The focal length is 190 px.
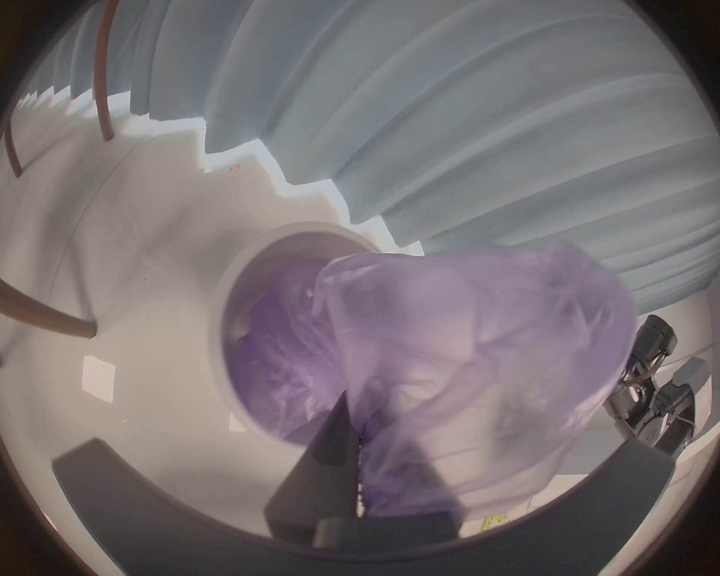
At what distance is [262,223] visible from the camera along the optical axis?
381 millimetres

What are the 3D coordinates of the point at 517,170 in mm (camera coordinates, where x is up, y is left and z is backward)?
(257, -343, -308)

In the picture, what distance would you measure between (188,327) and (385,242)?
0.560m

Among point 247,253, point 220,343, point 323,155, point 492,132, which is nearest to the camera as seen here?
point 220,343

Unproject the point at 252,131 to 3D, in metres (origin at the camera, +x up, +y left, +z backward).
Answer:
(0.357, 0.245, -0.329)

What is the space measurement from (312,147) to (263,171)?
0.159 m

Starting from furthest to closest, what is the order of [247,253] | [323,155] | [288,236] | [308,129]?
[323,155] > [308,129] > [288,236] > [247,253]

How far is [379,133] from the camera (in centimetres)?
35.3

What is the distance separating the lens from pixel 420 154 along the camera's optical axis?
0.334 m

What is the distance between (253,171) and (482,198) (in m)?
0.546

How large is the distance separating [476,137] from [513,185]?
16.3 centimetres

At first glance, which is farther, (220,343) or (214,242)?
(214,242)

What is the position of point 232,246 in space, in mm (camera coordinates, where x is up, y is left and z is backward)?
(82, 248, -333)

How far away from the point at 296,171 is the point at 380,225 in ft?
0.995

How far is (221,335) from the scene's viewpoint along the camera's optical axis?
0.378 feet

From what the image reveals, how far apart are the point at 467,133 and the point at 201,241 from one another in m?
0.522

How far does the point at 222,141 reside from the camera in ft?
0.946

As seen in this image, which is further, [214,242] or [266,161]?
[266,161]

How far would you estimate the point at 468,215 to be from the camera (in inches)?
16.93

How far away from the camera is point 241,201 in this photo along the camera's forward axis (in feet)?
1.168

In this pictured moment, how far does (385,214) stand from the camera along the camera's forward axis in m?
0.566

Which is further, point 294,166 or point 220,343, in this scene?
point 294,166

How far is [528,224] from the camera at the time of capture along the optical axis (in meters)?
0.432
